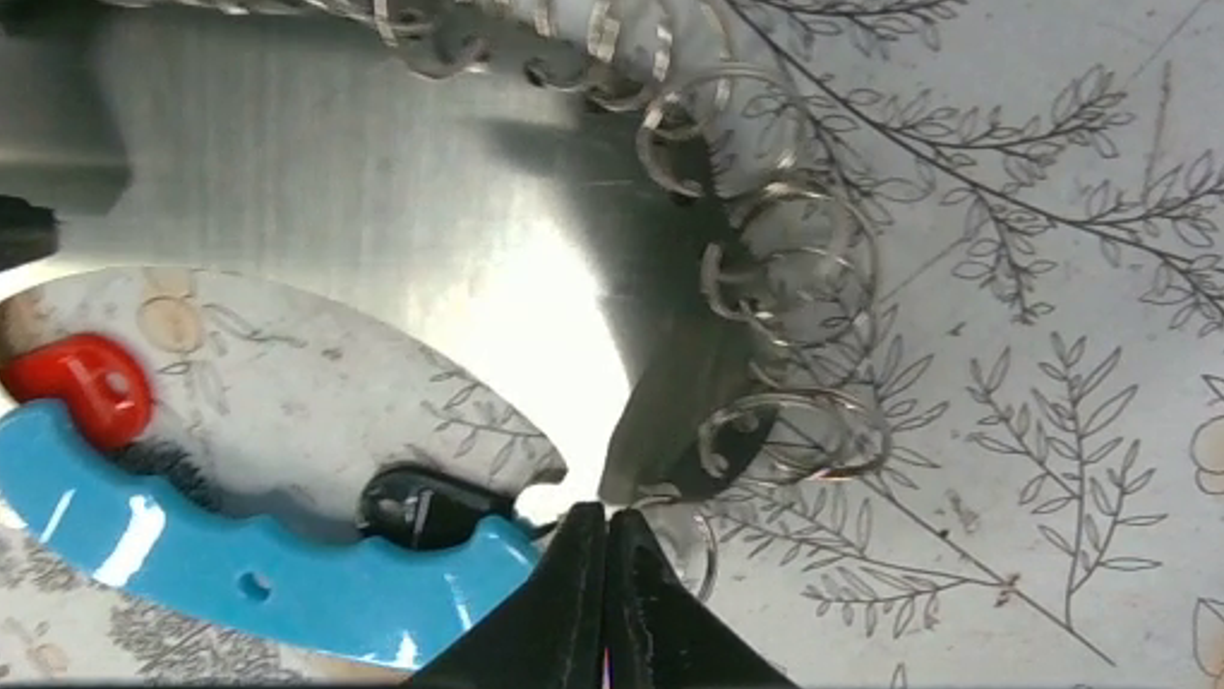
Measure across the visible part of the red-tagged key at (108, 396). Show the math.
Real size: about 2.6 cm
Edge pixels: (33, 351), (150, 422)
Size in the image = sqrt((150 - 33)^2 + (422 - 351)^2) = 137 px
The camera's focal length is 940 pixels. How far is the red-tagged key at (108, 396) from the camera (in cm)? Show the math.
Distance = focal length * real size / size in the image = 940 * 2.6 / 137 = 17.8 cm
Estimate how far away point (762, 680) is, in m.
0.08
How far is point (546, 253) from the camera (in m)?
0.14
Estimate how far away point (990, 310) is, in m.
0.14
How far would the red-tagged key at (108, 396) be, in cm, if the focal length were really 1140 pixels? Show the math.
Distance = focal length * real size / size in the image = 1140 * 2.6 / 137 = 21.6 cm
